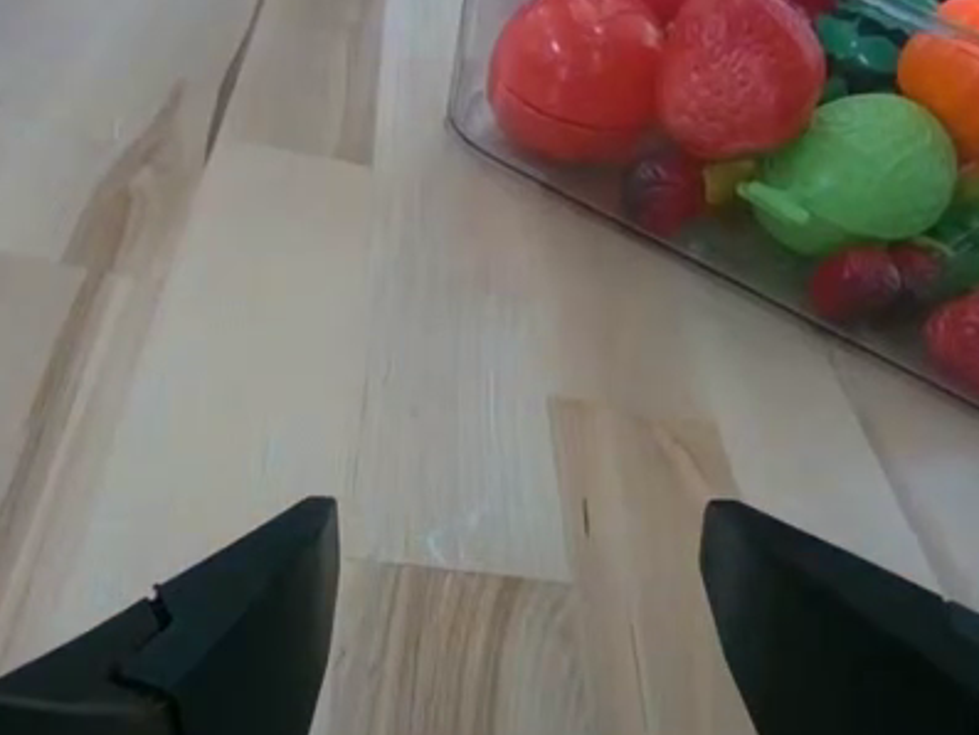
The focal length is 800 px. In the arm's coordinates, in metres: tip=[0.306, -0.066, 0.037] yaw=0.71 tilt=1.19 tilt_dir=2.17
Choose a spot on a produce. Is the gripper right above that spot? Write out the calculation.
Produce: pixel (578, 50)
Going straight down, the gripper lands at: (450, 666)
Gap right in the image ≈ 0.023 m
Gap up in the image ≈ 0.161 m
Image right, in the arm's axes = (cos(yaw), sin(yaw)) = (cos(0.71), sin(0.71)) = (0.758, 0.652)
Image up, in the arm's axes = (-sin(yaw), cos(yaw)) = (-0.652, 0.758)
Move = gap right × image right + gap up × image up = 0.023 × (0.758, 0.652) + 0.161 × (-0.652, 0.758) = (-0.088, 0.137) m
Goal = tip + move = (0.306, -0.066) + (-0.088, 0.137) = (0.218, 0.071) m
Distance to move = √((-0.088)² + 0.137²) = 0.163 m
Lined up (within 0.02 m)? 0.163 ≥ 0.02, so no
